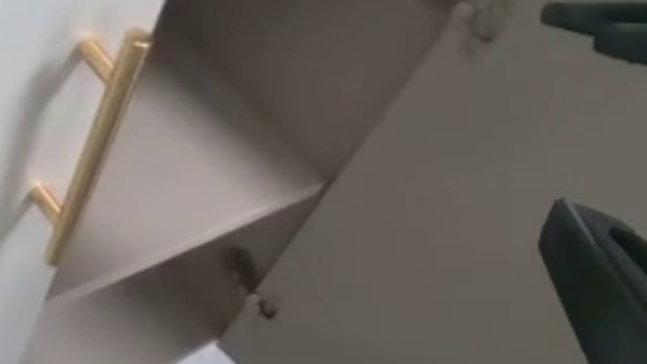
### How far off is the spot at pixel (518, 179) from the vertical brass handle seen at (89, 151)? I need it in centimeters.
43.7

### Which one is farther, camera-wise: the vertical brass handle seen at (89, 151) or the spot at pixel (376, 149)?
spot at pixel (376, 149)

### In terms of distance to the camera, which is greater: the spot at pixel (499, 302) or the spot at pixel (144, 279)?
spot at pixel (144, 279)

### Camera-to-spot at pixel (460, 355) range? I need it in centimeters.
76.9

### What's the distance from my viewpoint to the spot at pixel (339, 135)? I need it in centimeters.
75.8

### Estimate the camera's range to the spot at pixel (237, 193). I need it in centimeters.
71.0

